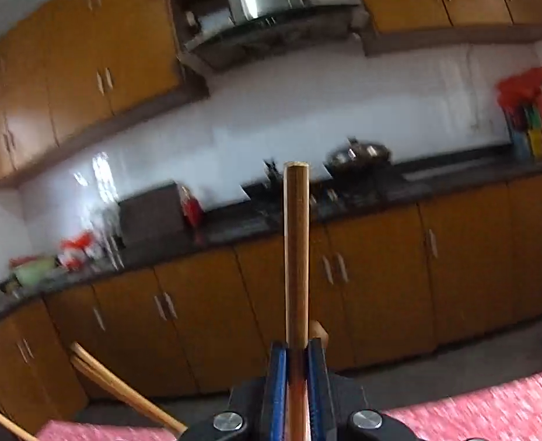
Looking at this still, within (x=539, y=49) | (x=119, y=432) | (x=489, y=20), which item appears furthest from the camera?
(x=539, y=49)

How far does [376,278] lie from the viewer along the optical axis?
1391 millimetres

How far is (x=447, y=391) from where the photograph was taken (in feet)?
3.879

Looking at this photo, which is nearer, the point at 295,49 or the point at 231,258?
the point at 231,258

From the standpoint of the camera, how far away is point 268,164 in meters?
1.611

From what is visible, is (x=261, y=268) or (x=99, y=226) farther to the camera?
(x=99, y=226)

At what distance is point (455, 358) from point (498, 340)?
9.76 inches

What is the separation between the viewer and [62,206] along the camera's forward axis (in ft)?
7.171

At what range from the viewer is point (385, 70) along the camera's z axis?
178.4 centimetres

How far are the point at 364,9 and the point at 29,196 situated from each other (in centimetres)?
245.0

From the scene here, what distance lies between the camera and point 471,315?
4.464 feet

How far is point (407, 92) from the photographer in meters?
1.784

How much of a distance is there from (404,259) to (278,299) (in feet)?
1.776

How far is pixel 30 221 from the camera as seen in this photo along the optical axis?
224.9 cm

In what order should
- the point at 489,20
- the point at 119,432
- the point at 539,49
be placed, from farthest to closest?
the point at 539,49
the point at 489,20
the point at 119,432

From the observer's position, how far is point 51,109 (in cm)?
168.3

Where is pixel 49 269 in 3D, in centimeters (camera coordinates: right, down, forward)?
(-145.2, 27.6, 201.8)

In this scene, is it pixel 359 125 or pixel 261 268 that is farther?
pixel 359 125

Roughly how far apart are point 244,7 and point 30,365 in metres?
2.023

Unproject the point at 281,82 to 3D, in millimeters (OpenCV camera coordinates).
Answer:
(48, -754, 1873)

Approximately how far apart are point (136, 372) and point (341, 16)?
196.9cm

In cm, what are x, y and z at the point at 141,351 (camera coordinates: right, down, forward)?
(-64.0, 61.7, 159.2)

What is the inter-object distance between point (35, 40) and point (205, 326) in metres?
1.950
